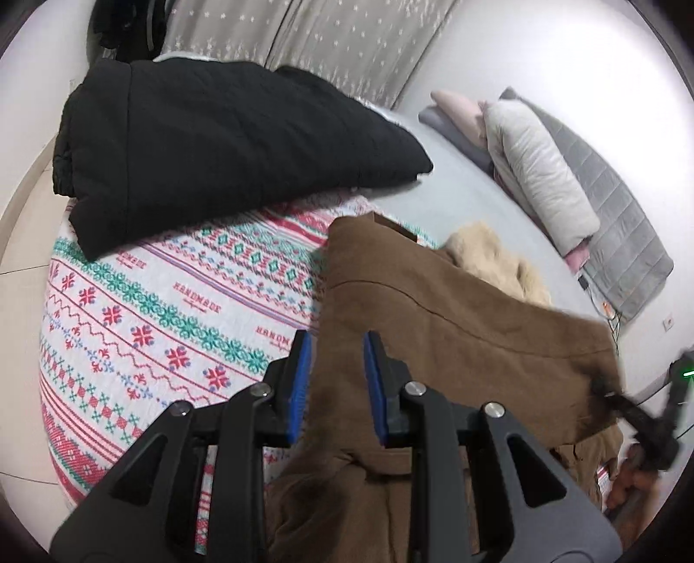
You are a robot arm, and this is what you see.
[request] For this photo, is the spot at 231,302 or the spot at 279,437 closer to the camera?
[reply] The spot at 279,437
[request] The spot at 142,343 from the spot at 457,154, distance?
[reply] 130.9 cm
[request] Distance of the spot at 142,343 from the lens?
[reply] 11.6 cm
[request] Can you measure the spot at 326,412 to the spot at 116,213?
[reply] 18.1 cm
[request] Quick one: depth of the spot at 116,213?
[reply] 12.8 cm
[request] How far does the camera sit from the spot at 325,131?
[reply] 26.3 cm
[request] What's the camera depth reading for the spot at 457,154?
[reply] 106.8 cm
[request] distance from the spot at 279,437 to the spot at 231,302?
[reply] 12.1 cm
